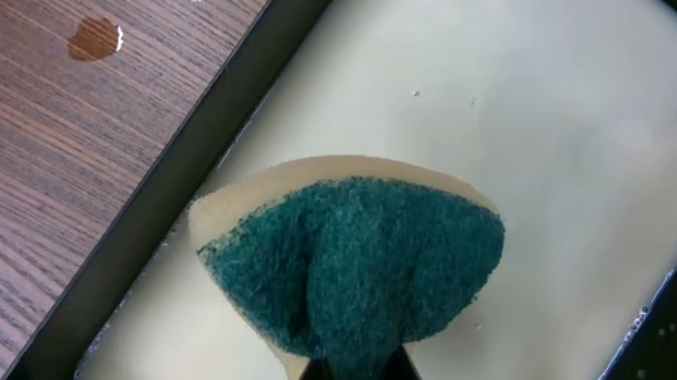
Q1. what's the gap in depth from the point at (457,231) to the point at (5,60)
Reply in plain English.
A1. Relative to the point at (457,231), the point at (5,60) is further back by 9.5 cm.

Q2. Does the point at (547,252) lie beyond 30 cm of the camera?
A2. Nope

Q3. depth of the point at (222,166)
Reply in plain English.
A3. From the lens, the point at (222,166) is about 18.2 cm away.

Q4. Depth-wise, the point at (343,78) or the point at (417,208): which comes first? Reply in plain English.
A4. The nearer to the camera, of the point at (343,78) and the point at (417,208), is the point at (417,208).

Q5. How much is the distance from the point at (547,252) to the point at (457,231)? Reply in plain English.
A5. distance from the point at (547,252) to the point at (457,231) is roughly 11.6 cm

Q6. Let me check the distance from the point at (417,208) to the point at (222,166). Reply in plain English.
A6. Measured point to point, the point at (417,208) and the point at (222,166) are 11.2 cm apart.

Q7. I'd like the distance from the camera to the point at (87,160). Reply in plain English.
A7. From the look of it, the point at (87,160) is 18.4 cm from the camera.

